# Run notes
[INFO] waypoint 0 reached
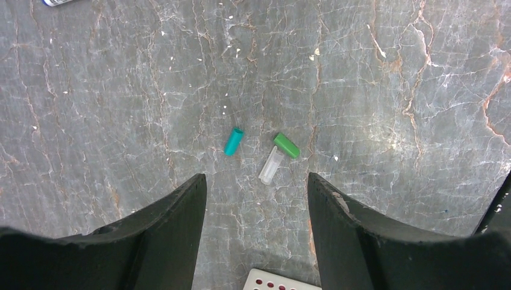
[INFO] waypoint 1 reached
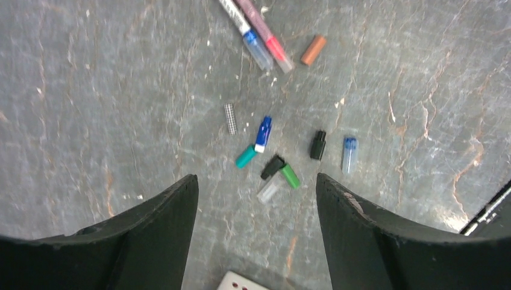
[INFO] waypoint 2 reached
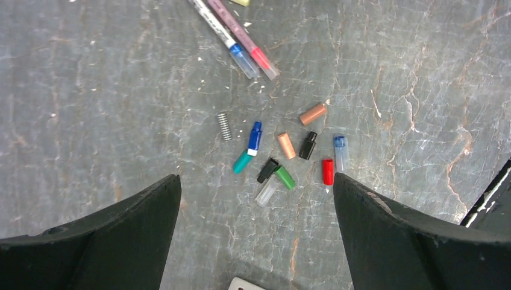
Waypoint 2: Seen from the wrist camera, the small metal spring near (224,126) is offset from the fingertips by 4.0 centimetres left.
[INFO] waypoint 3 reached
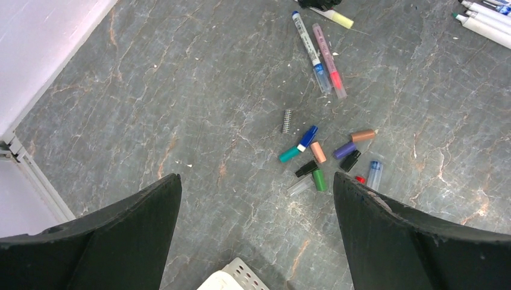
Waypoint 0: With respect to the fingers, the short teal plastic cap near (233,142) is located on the left.
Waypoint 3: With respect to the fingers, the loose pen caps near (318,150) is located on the right.
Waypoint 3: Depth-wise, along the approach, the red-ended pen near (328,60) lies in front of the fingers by 25.1 centimetres.
